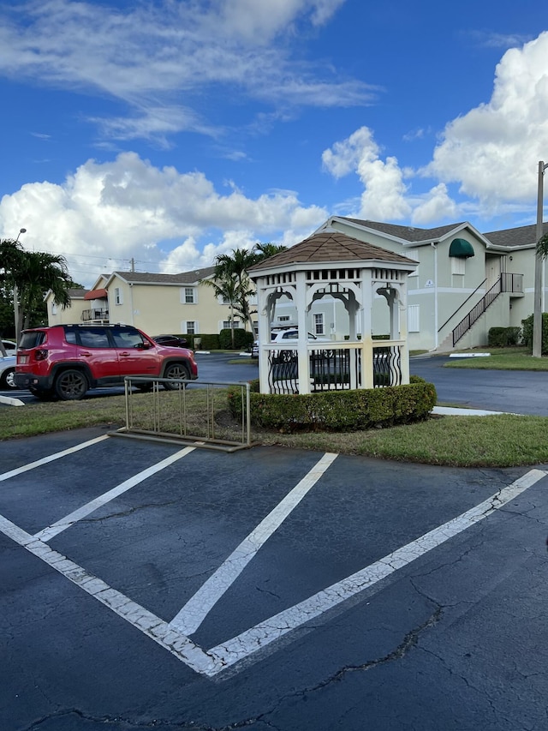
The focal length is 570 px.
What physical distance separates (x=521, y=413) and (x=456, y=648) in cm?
852

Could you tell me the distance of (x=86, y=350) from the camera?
547 inches

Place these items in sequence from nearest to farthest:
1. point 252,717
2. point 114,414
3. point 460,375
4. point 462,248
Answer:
point 252,717, point 114,414, point 460,375, point 462,248

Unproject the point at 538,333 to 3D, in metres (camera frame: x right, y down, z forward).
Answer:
(10.85, -1.30, 23.59)

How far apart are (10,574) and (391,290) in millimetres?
8136

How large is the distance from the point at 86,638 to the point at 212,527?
1.87 meters

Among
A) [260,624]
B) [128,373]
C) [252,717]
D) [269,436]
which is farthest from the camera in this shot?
[128,373]

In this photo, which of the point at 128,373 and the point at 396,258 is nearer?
the point at 396,258

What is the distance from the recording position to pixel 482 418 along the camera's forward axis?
31.4ft

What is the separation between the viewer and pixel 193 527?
5129 mm

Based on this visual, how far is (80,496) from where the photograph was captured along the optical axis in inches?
244

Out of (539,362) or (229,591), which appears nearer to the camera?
(229,591)

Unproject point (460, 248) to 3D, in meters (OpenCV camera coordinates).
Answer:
(9.72, -6.08, 29.97)

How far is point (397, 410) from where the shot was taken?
30.5 ft

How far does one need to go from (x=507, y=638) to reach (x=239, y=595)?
1649mm

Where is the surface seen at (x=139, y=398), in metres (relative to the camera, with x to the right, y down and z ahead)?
(-3.10, 0.77, 13.29)

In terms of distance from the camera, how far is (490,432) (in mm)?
8266

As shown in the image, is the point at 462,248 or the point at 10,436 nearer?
the point at 10,436

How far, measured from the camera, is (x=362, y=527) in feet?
16.4

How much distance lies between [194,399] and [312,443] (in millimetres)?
5307

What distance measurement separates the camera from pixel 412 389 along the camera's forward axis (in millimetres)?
9500

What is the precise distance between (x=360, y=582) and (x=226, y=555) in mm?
1111

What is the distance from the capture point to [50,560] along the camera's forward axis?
4508 millimetres
